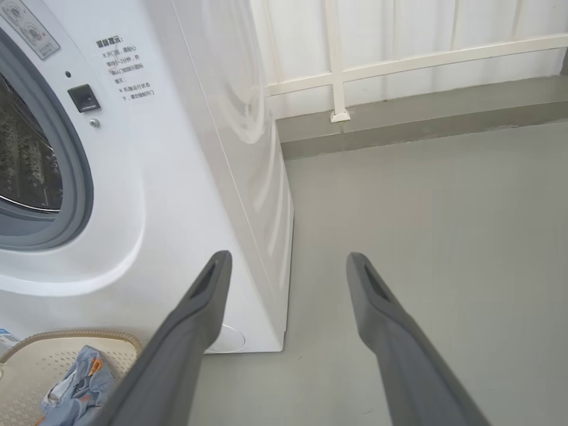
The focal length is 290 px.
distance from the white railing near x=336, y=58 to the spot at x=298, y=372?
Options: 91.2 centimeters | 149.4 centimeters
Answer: 91.2 centimeters
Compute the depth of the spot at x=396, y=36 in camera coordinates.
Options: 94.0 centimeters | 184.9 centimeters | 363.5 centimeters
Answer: 94.0 centimeters
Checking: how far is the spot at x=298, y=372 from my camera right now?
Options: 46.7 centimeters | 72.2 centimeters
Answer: 46.7 centimeters
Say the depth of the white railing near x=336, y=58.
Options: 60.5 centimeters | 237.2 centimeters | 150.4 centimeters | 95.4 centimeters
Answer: 95.4 centimeters
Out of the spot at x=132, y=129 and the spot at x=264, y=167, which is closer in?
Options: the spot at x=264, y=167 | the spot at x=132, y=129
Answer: the spot at x=132, y=129
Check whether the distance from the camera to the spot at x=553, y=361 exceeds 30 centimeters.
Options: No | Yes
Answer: Yes
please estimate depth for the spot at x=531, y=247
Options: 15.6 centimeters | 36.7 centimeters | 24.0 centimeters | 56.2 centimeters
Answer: 56.2 centimeters
